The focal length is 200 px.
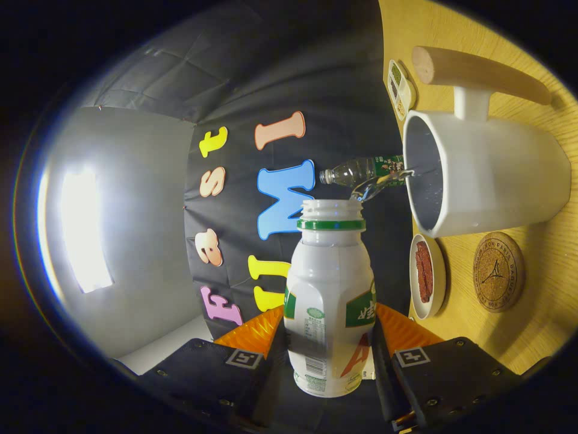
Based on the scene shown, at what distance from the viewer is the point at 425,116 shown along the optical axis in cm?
6.9

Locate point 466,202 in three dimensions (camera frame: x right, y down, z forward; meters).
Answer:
(0.078, -0.009, 0.062)

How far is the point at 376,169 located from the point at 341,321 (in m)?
0.296

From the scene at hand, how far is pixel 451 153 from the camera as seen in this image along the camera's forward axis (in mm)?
60

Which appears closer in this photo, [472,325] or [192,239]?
[472,325]

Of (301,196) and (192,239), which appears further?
(192,239)

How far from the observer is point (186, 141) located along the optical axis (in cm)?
126.7

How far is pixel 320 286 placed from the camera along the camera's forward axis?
0.090m

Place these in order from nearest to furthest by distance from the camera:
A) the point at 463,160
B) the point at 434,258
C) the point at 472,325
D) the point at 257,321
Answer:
the point at 463,160 → the point at 257,321 → the point at 472,325 → the point at 434,258

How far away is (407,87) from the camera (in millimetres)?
257

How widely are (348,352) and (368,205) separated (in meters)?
0.659

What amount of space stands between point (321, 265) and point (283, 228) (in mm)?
752

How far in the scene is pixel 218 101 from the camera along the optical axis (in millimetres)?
892

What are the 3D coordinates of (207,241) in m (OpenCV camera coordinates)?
(-0.486, 0.154, 1.086)

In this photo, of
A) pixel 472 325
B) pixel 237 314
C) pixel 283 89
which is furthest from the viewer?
pixel 237 314

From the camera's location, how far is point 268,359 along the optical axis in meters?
0.069

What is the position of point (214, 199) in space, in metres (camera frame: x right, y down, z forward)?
(-0.419, -0.110, 1.048)

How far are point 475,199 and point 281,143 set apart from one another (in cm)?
88.0

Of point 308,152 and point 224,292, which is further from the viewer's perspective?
point 224,292

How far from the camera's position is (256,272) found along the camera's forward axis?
3.014 feet

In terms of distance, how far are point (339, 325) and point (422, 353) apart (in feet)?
0.153

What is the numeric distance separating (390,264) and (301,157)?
2.017ft

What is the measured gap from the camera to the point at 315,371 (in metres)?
0.091
